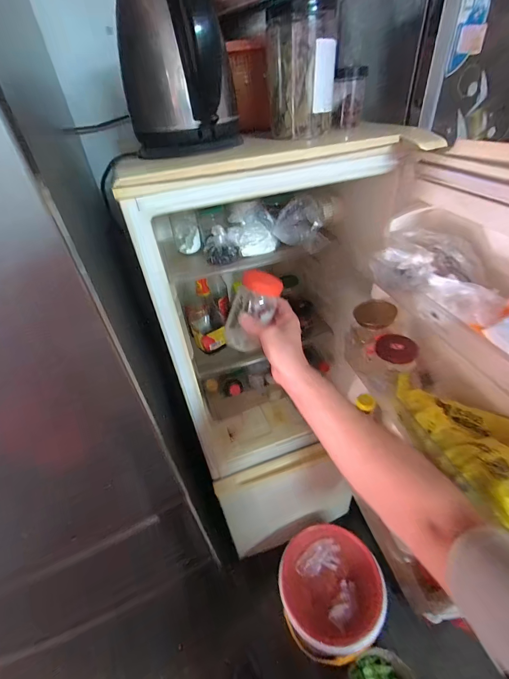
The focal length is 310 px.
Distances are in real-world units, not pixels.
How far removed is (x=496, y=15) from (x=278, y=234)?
71.1 cm

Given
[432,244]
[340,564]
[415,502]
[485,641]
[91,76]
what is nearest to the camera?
[485,641]

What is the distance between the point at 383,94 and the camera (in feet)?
2.502

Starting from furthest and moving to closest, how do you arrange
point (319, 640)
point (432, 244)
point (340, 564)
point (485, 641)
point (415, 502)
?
point (340, 564), point (319, 640), point (432, 244), point (415, 502), point (485, 641)

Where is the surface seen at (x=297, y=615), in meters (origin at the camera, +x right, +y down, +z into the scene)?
(0.139, 0.886, 0.995)

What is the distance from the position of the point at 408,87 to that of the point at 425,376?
638 mm

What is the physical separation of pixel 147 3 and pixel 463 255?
0.504 meters

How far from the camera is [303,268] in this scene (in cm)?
103.0

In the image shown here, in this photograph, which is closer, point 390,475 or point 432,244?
point 390,475

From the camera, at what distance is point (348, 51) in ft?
2.689

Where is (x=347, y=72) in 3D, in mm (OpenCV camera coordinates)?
(152, -437, 506)

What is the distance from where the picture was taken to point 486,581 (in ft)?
0.828

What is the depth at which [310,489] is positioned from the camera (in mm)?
1285

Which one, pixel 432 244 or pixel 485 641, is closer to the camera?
pixel 485 641

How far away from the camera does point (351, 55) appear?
81.6 cm

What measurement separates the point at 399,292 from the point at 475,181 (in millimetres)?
166

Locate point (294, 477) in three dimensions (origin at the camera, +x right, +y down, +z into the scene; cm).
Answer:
(16.8, 58.0, 130.3)

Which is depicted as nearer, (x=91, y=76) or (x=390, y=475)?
(x=390, y=475)

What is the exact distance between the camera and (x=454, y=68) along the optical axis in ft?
2.126

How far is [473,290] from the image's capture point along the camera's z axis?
1.147 ft

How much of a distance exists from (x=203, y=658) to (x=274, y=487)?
22.32 inches

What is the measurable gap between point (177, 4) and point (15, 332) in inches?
41.75

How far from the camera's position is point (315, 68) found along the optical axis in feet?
1.432
